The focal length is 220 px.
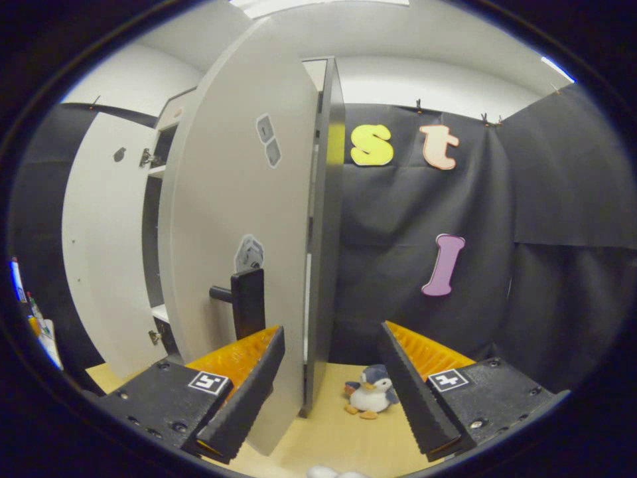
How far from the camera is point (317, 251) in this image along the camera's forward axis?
33.5 cm

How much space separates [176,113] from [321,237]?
0.56 m

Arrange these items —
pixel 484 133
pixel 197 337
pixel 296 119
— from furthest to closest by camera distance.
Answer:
pixel 484 133 → pixel 296 119 → pixel 197 337

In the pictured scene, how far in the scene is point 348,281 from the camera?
0.84m

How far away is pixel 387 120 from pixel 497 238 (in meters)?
0.77

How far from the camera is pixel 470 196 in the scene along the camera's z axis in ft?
2.33

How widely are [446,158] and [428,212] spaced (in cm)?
30.0

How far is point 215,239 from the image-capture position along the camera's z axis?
139mm

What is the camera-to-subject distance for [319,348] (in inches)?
15.53

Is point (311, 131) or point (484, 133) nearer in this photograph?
point (311, 131)

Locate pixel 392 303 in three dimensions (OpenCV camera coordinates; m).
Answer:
(0.310, 0.307, 0.815)

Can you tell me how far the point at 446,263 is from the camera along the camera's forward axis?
2.478 ft

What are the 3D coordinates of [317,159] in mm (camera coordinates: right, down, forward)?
(-2, -149, 326)

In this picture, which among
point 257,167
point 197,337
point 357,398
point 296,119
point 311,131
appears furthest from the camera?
point 357,398

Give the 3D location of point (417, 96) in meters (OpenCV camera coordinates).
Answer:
(0.495, -0.828, 0.752)

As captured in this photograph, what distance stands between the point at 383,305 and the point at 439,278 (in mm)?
273

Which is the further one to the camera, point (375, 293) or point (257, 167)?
point (375, 293)

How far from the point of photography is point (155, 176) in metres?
0.43

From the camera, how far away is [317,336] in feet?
1.19

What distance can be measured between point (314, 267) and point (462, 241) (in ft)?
2.37

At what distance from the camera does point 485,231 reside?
0.70 metres

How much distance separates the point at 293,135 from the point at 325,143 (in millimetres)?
92
